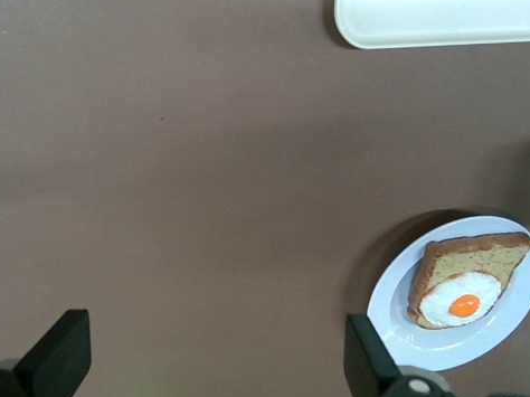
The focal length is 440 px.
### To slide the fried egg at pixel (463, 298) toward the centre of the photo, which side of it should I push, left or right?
right

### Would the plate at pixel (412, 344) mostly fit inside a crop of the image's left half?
no

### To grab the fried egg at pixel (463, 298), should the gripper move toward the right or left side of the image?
right

